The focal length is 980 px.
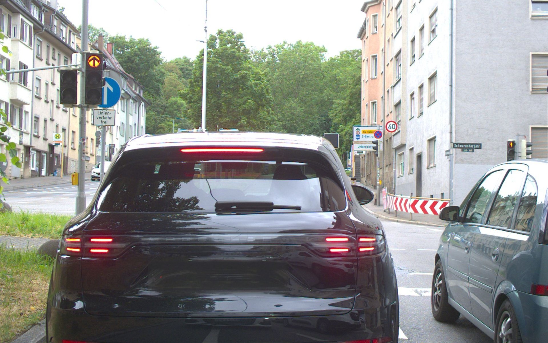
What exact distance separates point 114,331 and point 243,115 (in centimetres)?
5836

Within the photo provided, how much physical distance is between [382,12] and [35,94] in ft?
81.8

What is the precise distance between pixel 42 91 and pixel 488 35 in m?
44.5

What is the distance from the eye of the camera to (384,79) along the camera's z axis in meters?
64.5

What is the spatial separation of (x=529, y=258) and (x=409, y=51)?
46549 millimetres

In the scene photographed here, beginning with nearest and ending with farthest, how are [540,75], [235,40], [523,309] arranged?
[523,309] < [540,75] < [235,40]

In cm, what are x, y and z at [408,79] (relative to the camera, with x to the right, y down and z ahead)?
(716, -464, 5134)

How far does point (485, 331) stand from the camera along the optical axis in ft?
25.1

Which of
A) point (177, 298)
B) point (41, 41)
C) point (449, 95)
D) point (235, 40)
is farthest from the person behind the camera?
point (41, 41)

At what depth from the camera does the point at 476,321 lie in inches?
299

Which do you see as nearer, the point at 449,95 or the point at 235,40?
the point at 449,95

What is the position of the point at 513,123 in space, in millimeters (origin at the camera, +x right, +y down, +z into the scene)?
(8864, -1627, 36015)

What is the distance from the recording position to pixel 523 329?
6431mm

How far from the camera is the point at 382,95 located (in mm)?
64608

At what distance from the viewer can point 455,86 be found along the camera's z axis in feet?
125

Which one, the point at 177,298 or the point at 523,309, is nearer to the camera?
the point at 177,298

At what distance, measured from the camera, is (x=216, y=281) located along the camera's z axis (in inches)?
193

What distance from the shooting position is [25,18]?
2637 inches

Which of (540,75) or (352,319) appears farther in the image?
(540,75)

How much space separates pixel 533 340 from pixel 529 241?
73 centimetres

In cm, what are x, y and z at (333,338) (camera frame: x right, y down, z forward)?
(31, 84, 487)

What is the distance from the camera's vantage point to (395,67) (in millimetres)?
59829

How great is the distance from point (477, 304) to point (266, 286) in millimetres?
3417
